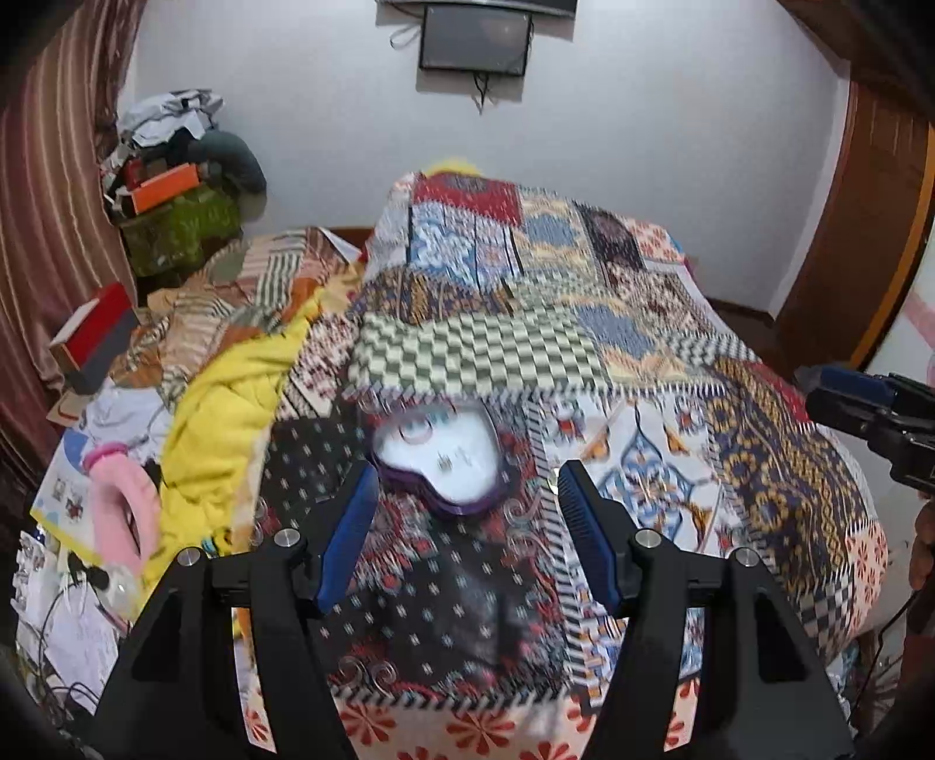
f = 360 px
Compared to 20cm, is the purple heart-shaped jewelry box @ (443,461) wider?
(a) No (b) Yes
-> a
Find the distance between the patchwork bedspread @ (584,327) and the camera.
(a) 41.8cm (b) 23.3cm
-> a
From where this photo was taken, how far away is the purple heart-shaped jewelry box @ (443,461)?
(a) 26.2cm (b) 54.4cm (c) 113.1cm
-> a
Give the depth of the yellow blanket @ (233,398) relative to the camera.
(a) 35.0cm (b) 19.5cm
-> a
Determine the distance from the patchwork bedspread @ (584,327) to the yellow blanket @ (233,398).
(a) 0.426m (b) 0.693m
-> a
